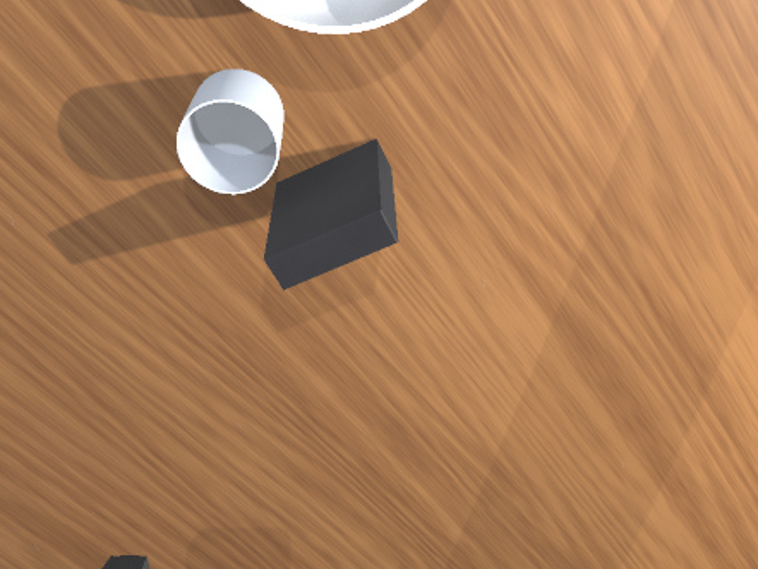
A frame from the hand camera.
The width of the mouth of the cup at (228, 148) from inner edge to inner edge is 4.4 cm.
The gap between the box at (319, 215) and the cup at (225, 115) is 1.8 cm.
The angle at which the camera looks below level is 58°.
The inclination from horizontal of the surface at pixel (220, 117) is 0°.
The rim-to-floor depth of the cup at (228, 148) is 4.2 cm.
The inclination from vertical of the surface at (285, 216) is 0°.
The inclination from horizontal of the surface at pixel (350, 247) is 0°.
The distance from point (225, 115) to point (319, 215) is 7.9 cm.
